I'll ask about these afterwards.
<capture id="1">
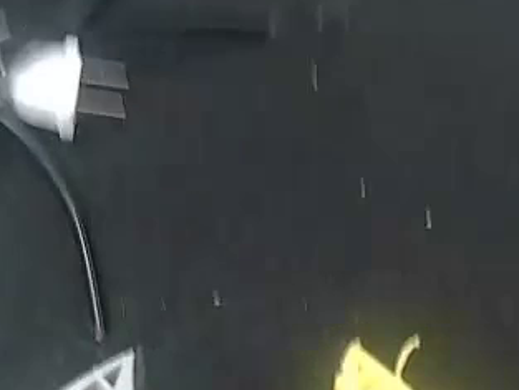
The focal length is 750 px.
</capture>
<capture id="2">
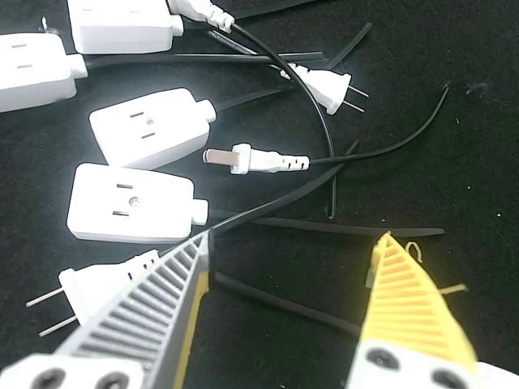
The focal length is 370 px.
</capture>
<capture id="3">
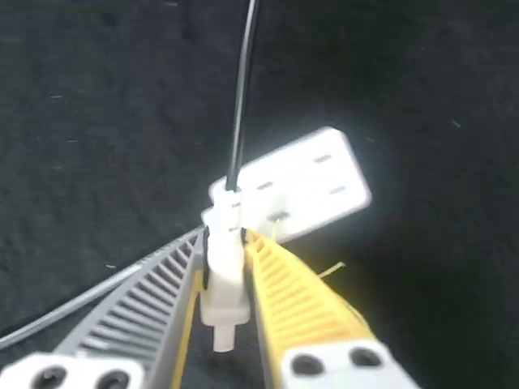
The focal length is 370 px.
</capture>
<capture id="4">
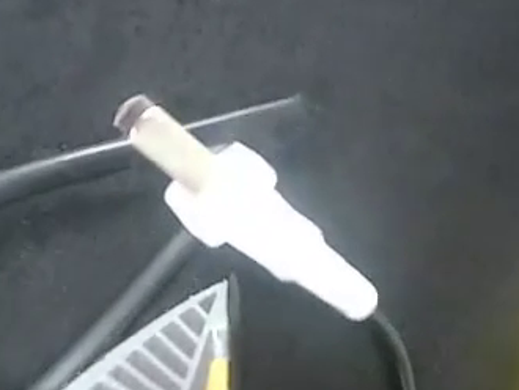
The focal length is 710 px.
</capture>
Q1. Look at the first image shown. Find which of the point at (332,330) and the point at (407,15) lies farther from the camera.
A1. the point at (407,15)

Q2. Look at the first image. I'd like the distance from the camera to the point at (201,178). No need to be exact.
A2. around 0.24 m

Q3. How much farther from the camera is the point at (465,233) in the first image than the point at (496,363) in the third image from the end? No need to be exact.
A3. 0.07 m

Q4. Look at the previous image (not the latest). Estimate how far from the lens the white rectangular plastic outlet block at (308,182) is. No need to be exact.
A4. around 0.15 m

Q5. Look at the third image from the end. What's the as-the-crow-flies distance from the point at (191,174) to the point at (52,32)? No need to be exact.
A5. around 0.11 m

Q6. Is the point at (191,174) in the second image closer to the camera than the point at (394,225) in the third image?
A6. no

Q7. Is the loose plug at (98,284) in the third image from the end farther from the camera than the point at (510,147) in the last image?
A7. yes

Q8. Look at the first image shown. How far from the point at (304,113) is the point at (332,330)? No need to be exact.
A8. around 0.08 m

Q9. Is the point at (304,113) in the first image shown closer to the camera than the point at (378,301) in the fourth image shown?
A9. no

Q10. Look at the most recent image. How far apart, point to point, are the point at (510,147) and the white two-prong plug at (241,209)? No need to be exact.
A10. around 0.05 m

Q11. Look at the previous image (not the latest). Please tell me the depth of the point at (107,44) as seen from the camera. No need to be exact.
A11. around 0.16 m

